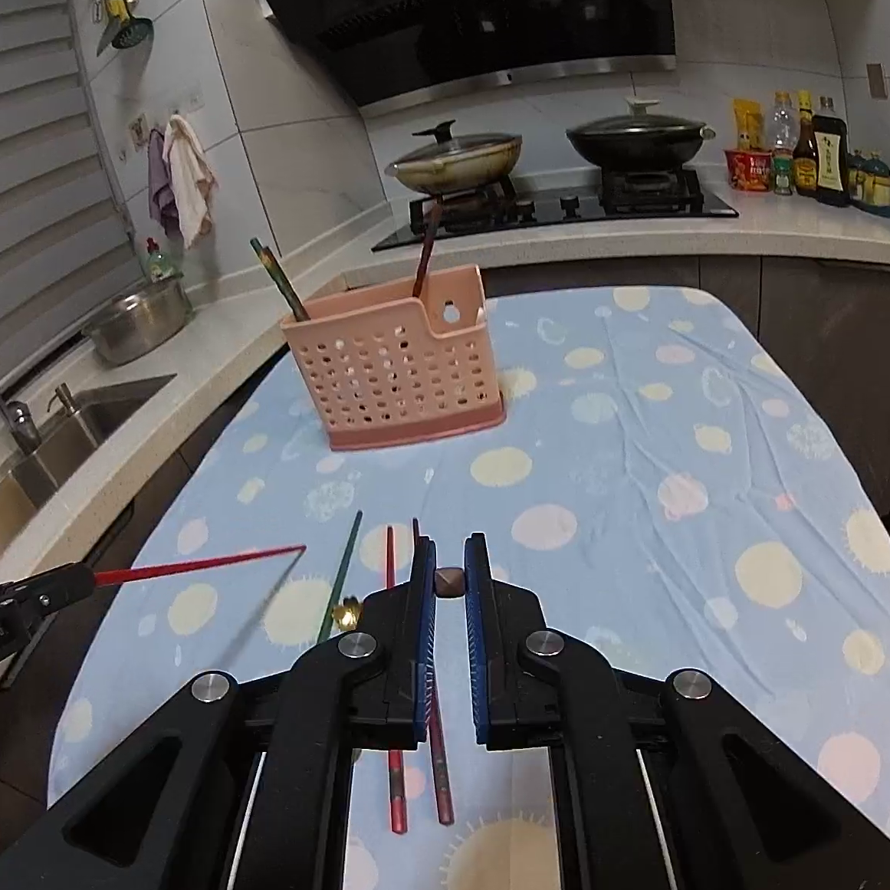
Q: If this camera image were flipped horizontally twice, which side of the green chopstick @ (x=327, y=620) would the red chopstick @ (x=106, y=578) be on: right or left?
A: left
Q: Were this image turned on its side counterclockwise, would the red chopstick @ (x=106, y=578) be shown above or below the green chopstick @ (x=327, y=620)?
A: below
Q: If the red chopstick @ (x=106, y=578) were picked up and set down right beside the green chopstick @ (x=327, y=620), would it have moved mostly toward the camera or away from the camera?
A: away from the camera
